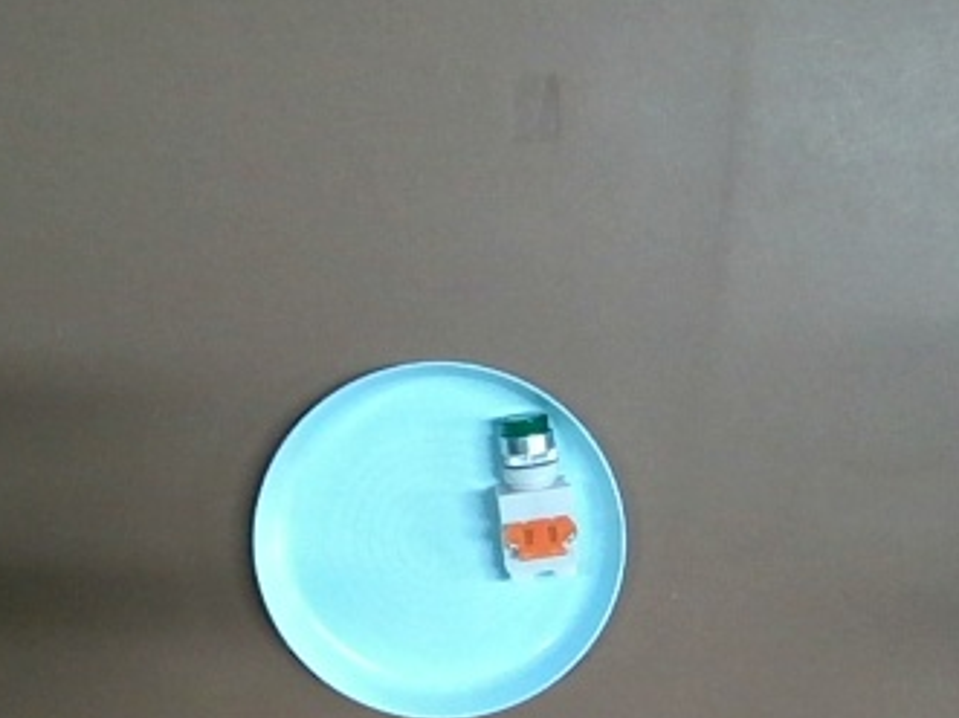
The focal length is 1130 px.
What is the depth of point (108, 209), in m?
0.530
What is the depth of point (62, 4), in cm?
50.8
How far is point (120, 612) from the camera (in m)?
0.576
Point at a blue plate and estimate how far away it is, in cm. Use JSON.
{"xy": [378, 566], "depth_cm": 57.0}
